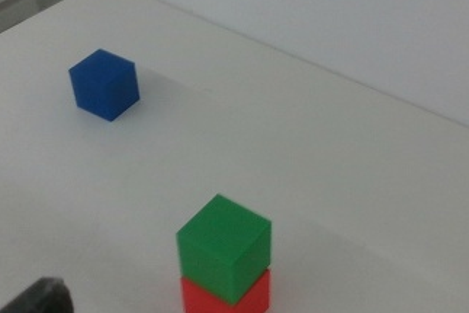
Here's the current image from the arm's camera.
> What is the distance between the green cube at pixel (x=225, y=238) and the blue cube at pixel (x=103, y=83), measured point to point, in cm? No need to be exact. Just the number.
28
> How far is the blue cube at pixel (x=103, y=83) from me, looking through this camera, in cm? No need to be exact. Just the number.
68
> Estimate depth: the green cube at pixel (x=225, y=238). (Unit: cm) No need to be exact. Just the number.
47
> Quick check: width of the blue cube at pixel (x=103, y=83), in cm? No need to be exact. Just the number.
7
